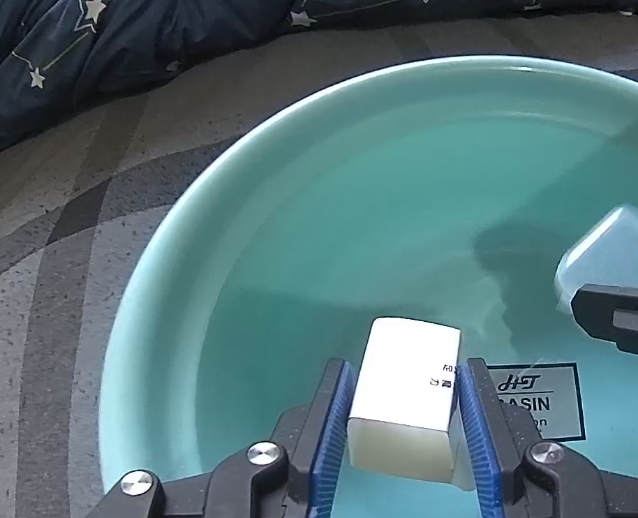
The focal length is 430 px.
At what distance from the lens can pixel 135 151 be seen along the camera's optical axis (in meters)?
0.343

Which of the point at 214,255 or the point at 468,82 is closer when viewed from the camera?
the point at 214,255

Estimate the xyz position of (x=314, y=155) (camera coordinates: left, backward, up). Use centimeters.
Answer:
(0.3, -17.6, 4.3)

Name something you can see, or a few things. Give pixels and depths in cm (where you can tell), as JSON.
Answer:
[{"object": "clear box", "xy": [616, 254]}, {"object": "printed label", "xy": [557, 399], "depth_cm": 16.3}, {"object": "grey patterned sheet", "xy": [5, 267]}, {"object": "teal plastic basin", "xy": [243, 212], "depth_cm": 16.1}, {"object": "white rectangular box", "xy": [405, 399], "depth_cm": 10.7}]

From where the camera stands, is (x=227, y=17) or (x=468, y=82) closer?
(x=468, y=82)

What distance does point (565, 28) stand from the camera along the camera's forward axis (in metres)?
0.365

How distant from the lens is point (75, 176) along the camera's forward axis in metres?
0.349

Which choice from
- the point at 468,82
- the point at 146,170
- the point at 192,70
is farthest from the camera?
the point at 192,70

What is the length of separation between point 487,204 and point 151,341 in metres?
0.164

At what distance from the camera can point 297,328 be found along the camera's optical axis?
0.181 m

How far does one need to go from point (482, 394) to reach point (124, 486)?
0.084m

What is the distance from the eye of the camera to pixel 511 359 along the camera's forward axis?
0.180 meters

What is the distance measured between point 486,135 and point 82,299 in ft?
0.858

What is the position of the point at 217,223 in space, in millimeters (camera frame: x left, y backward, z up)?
(37, -154, 13)

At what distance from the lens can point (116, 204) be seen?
0.304 m

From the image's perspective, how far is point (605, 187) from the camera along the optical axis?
0.170 meters

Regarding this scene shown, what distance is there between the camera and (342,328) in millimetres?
195

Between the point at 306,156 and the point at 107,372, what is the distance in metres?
0.113
